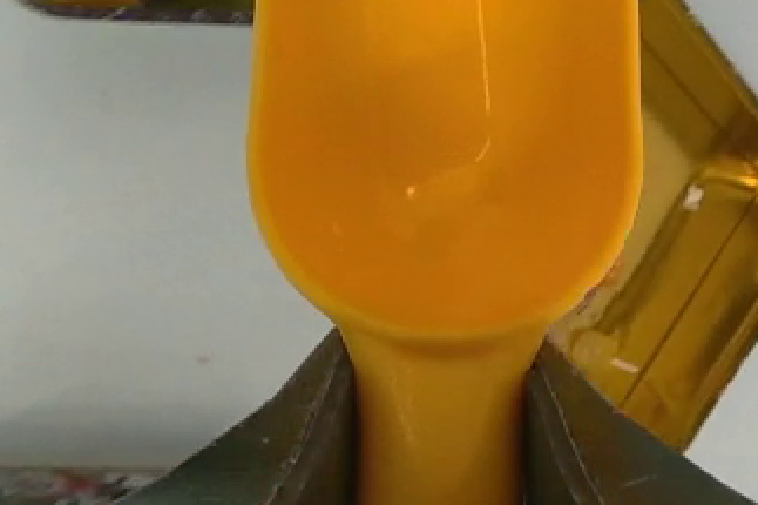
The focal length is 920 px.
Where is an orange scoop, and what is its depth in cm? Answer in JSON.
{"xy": [449, 19], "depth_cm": 13.6}
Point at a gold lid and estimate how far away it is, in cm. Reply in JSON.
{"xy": [719, 231], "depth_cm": 47.3}
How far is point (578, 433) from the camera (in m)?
0.096
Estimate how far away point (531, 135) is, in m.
0.131
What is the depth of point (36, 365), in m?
0.327
